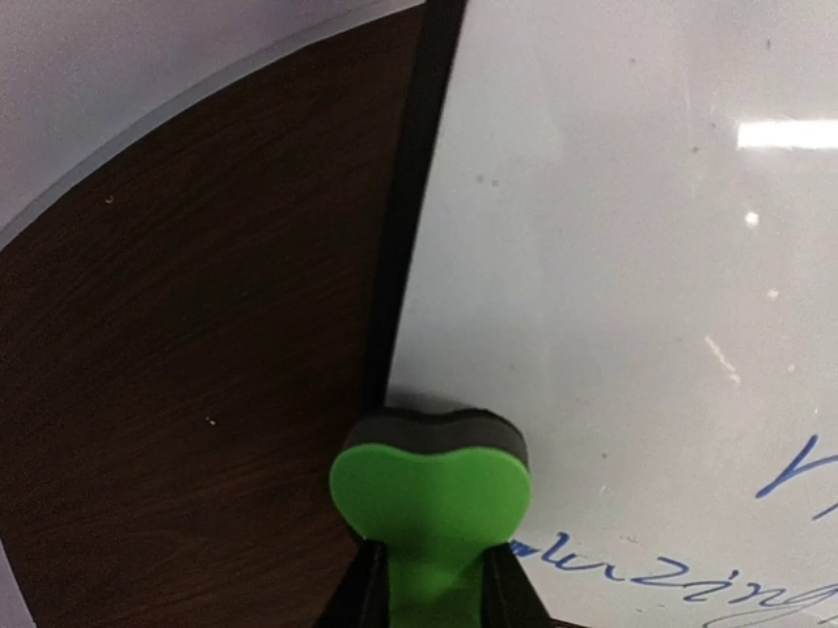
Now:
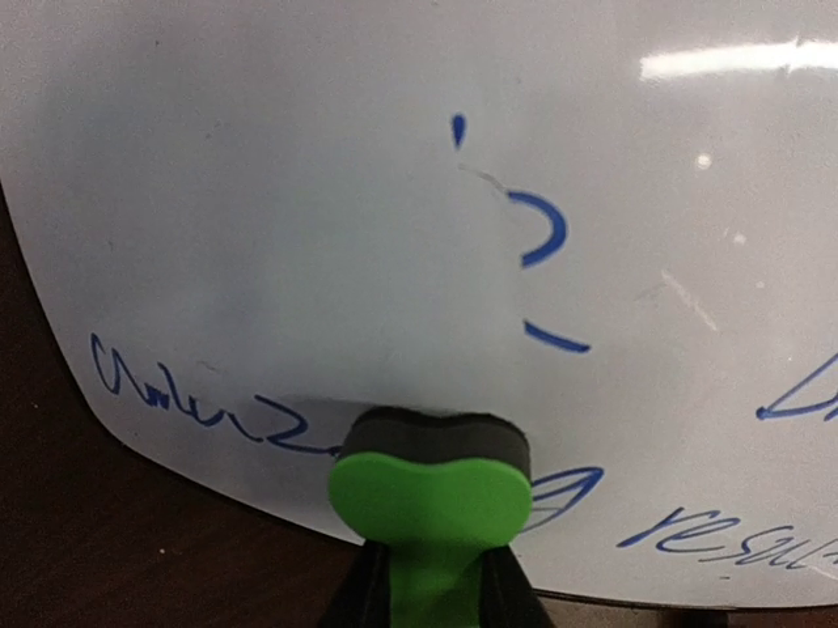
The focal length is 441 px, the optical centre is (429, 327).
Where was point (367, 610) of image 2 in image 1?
on the gripper
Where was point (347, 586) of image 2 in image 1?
on the gripper
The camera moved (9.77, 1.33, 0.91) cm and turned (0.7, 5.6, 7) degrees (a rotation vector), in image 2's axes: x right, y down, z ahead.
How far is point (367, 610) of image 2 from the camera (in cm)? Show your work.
Same point in image 1: it moves with the camera, so can't triangulate
Estimated depth ≈ 6.4 cm
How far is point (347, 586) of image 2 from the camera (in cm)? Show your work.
Same point in image 1: it moves with the camera, so can't triangulate
Estimated depth ≈ 7.0 cm
